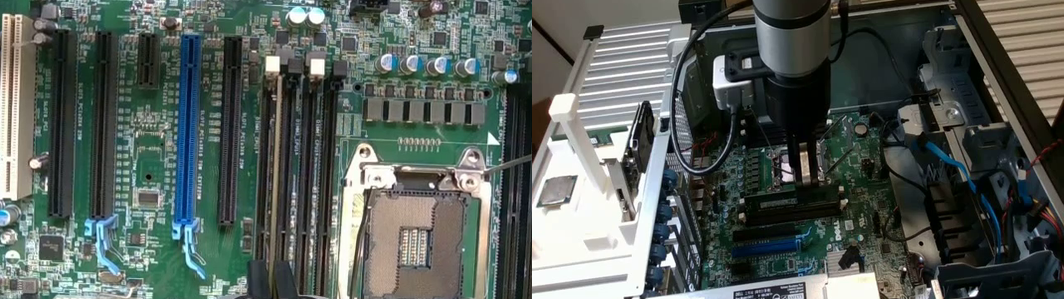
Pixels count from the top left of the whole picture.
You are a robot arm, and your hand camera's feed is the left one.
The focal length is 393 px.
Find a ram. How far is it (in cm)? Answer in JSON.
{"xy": [272, 181], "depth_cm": 19.3}
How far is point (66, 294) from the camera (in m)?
0.20
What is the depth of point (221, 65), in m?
0.20
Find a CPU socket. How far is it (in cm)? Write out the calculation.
Pixel: (414, 245)
Opposite edges: (342, 233), (489, 242)
Apparent size = √((489 - 342)² + (242 - 233)²) = 147 px
Physical size ≈ 7.7 cm
Depth = focal length × physical size / apparent size = 393 × 7.7 / 147 = 20.6 cm
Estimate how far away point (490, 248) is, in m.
0.20
